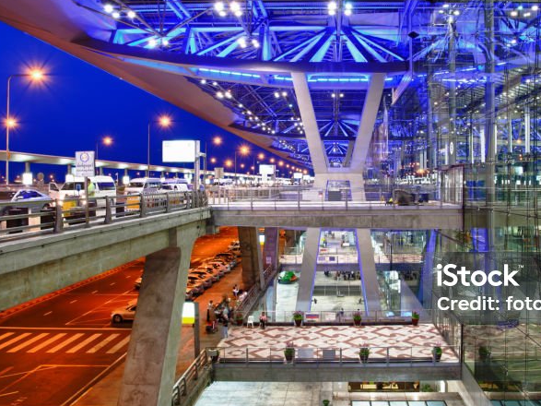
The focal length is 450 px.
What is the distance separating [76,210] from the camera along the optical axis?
455 inches

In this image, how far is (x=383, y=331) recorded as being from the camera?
2429 cm

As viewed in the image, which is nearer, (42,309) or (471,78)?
(471,78)

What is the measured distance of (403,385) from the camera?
2409cm

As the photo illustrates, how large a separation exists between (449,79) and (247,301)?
2034cm

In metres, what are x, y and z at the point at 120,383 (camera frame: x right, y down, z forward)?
(-5.95, 7.29, 19.65)

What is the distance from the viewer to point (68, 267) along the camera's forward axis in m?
11.2

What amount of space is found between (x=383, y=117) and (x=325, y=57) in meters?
11.4

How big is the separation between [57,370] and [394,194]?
18469 millimetres

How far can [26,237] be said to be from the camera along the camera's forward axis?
9935mm

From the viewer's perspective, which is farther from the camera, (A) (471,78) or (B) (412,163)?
(B) (412,163)

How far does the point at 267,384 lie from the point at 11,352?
12938 mm

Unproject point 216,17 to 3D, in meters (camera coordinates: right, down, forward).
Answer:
(-3.46, -12.34, 29.95)

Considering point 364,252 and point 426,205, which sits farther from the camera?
point 364,252

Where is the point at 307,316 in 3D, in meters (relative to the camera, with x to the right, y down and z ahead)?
(2.41, 6.96, 27.85)

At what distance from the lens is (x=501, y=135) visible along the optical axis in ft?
52.5

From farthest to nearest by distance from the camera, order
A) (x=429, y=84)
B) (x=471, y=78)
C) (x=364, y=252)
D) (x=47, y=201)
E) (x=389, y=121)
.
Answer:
1. (x=389, y=121)
2. (x=364, y=252)
3. (x=429, y=84)
4. (x=471, y=78)
5. (x=47, y=201)

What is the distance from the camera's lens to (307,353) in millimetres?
20599

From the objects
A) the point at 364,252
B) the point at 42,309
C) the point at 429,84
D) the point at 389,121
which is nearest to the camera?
the point at 429,84

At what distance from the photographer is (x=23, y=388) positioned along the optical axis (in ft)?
66.1

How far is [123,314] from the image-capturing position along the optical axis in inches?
1178

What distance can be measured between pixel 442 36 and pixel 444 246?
1109cm

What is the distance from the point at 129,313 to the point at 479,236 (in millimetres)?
22171
